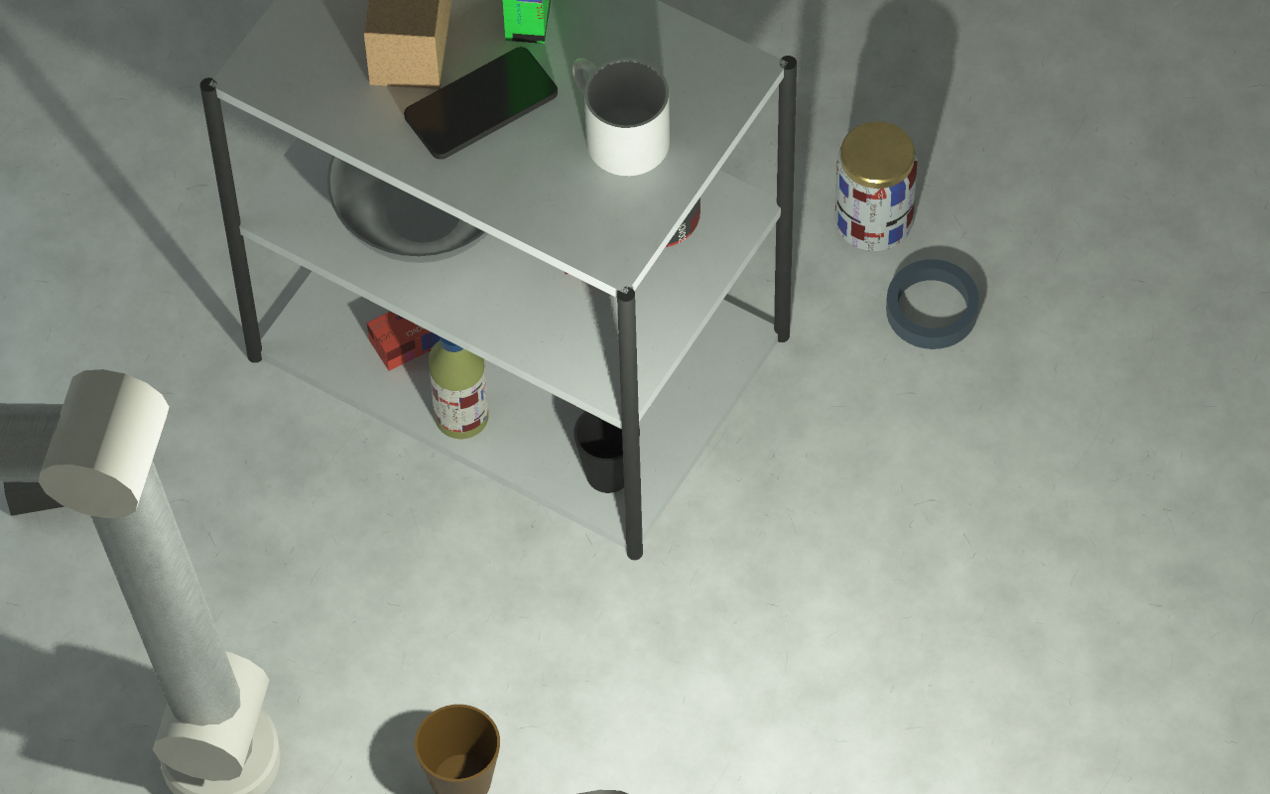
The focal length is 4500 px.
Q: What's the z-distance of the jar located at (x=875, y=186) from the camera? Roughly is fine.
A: Approximately 4.8 meters
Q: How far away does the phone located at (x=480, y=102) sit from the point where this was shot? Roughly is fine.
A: Approximately 4.4 meters
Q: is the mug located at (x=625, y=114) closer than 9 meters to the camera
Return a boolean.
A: True
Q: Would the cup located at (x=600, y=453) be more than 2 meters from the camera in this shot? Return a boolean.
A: True
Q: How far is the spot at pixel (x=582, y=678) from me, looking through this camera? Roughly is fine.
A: Approximately 4.7 meters
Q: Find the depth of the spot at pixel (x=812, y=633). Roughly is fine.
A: Approximately 4.7 meters
